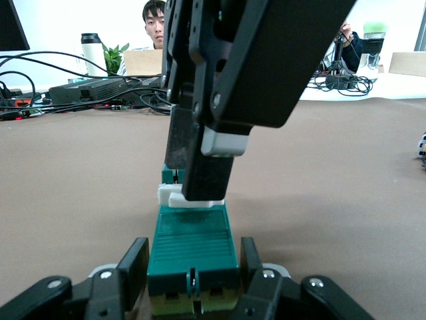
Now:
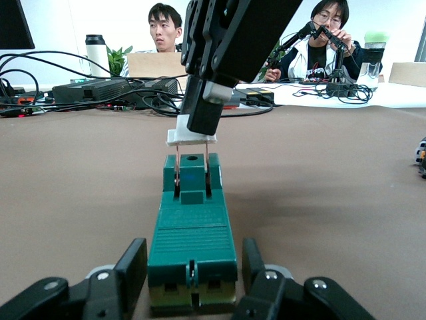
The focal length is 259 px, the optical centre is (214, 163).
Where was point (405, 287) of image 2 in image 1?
[412, 288]
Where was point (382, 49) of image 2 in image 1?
[381, 39]
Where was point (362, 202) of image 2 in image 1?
[365, 199]
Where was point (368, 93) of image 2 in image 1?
[368, 85]
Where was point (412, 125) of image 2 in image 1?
[414, 116]
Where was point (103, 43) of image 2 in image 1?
[99, 41]
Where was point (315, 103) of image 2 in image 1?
[314, 97]
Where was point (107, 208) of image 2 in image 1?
[106, 212]
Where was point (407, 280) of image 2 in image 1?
[413, 280]
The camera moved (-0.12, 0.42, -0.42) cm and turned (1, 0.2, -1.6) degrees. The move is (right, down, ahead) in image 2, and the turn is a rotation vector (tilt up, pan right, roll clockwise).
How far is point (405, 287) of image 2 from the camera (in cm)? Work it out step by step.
Same point in image 1: (412, 288)
Lens distortion: small
Without the rotation = (412, 288) rotated by (-1, -0.2, 1.6) degrees = (409, 299)
Disparity in y = 299 - 287 = 12 px
Pixels from centre = 299 - 163 = 136 px
Depth = (focal length * move down - pixels from centre * move ahead) / disparity = (259 * 0.42 - 136 * (-0.42)) / 12 = (108.78 - (-57.12)) / 12 = 165.9 / 12 = 13.8 cm
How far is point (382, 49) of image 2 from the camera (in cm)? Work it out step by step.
Same point in image 1: (381, 39)
Lens distortion: small
Without the rotation = (381, 39) rotated by (-1, -0.2, 1.6) degrees = (382, 49)
Disparity in x = 382 - 382 = 0 px, too small to triangulate
Depth ≈ 93.4 cm
